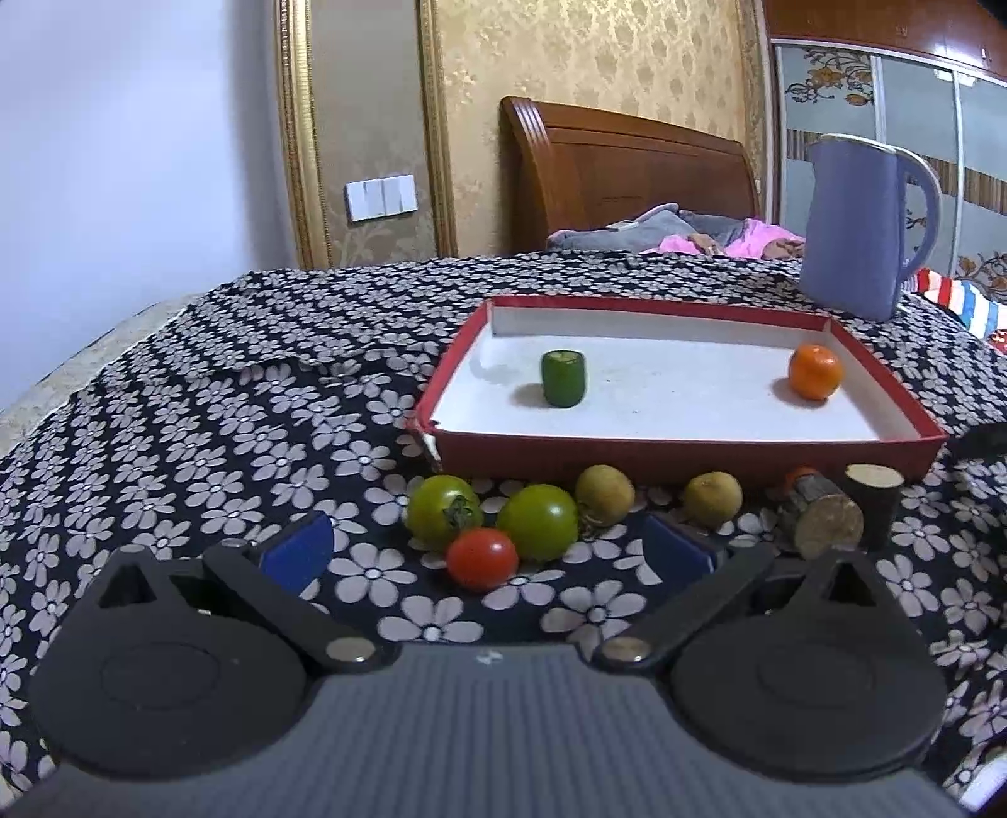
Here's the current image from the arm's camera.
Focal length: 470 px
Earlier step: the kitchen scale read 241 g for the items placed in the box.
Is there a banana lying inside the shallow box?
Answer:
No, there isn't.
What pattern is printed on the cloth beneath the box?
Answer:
The cloth has a pattern of pale flowers on a dark background.
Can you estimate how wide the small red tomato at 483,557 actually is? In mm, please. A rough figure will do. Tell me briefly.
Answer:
Somewhere near 27 mm.
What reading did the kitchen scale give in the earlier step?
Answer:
The kitchen scale read 241 g.
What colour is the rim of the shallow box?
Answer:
The rim of the box is red.
